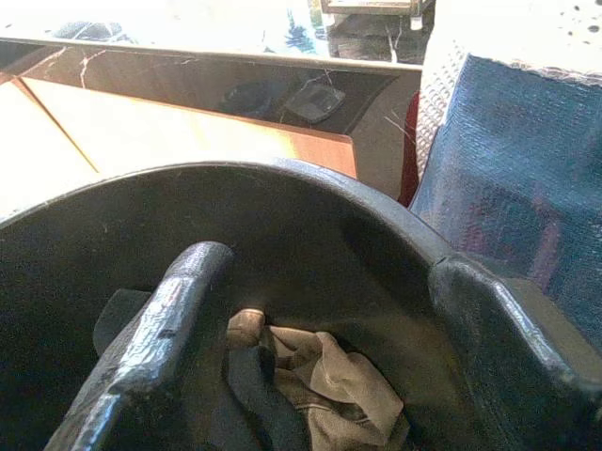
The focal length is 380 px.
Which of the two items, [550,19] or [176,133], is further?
[176,133]

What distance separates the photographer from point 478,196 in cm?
26.6

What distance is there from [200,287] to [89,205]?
15.9 cm

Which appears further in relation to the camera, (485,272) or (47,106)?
(47,106)

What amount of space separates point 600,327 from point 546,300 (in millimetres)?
235

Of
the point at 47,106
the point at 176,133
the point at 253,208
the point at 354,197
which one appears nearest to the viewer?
the point at 354,197

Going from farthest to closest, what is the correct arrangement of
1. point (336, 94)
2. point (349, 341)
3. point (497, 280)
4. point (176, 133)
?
point (176, 133)
point (336, 94)
point (349, 341)
point (497, 280)

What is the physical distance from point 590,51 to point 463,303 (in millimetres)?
149

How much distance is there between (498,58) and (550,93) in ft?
0.102

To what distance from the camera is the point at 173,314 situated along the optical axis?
66 mm

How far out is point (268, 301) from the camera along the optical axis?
23.8 cm

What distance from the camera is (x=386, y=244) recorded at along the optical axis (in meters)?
0.142

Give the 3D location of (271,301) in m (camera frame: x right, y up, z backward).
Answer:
(-0.019, -0.046, -0.238)

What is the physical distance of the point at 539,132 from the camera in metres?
0.208

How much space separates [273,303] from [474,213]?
0.160 m

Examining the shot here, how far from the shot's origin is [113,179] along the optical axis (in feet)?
0.631

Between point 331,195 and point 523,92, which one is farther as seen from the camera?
point 523,92

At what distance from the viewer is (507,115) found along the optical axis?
216mm

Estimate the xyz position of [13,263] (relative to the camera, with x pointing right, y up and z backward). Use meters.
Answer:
(-0.158, -0.019, -0.208)

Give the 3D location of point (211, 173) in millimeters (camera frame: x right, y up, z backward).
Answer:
(-43, 26, -181)

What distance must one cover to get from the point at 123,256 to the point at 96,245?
1.6 cm

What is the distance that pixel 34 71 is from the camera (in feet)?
2.641

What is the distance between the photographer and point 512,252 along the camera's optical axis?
0.267m
